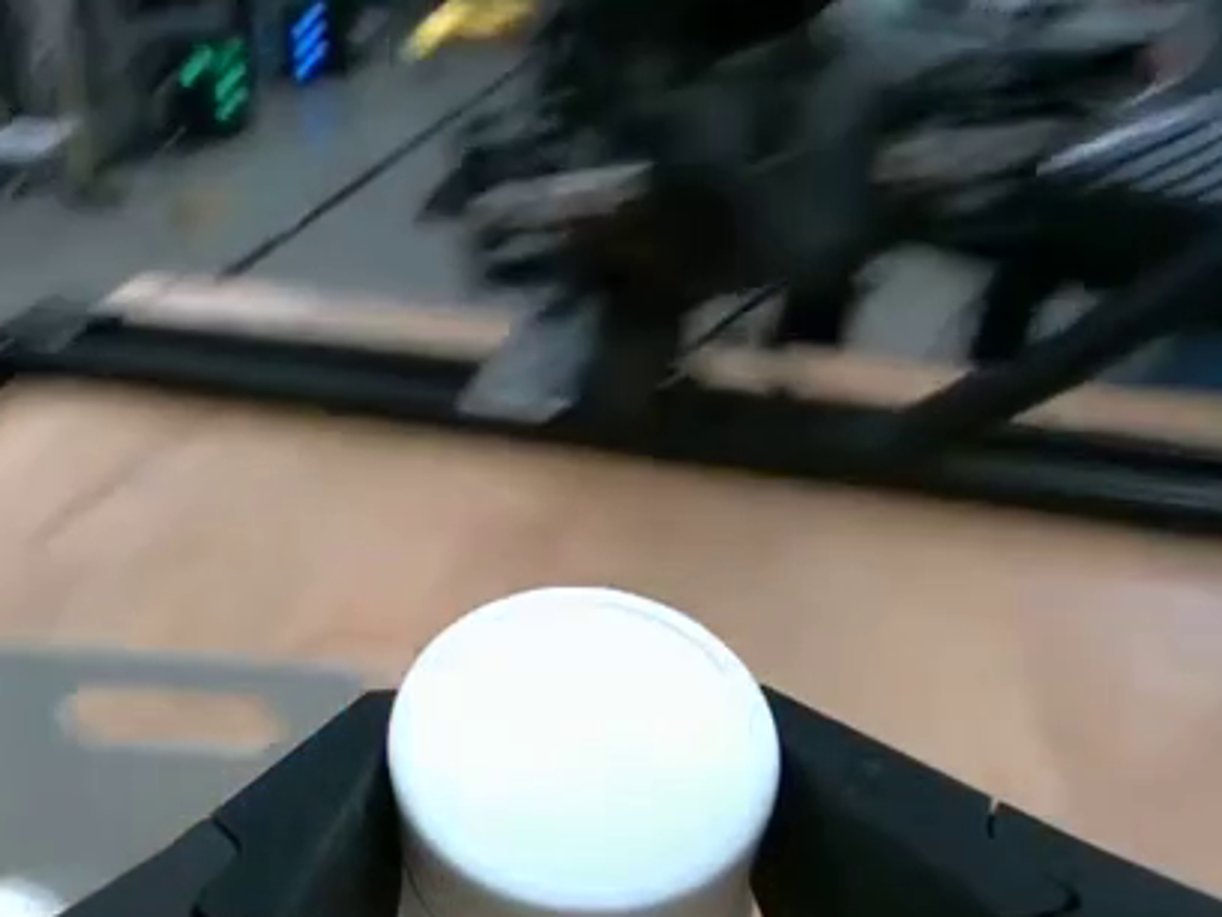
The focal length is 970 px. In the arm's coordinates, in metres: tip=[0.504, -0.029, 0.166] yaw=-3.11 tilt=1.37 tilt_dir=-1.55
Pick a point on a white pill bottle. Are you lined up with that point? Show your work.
White pill bottle: at (579, 783)
Where the gripper would land if lowered straight down: (559, 719)
Error right in the picture ≈ -0.002 m
Error up in the picture ≈ -0.025 m
Picture right, in the arm's axes = (cos(yaw), sin(yaw)) = (cos(-3.11), sin(-3.11)) = (-1.000, -0.032)
Picture up, in the arm's axes = (-sin(yaw), cos(yaw)) = (0.032, -1.000)
Move = error right × picture right + error up × picture up = -0.002 × (-1.000, -0.032) + (-0.025) × (0.032, -1.000) = (0.001, 0.025) m
New position = tip + move = (0.504, -0.029) + (0.001, 0.025) = (0.505, -0.004) m
Length of the move = √(0.001² + 0.025²) = 0.025 m
Lined up (within 0.02 m)? 0.025 ≥ 0.02, so no
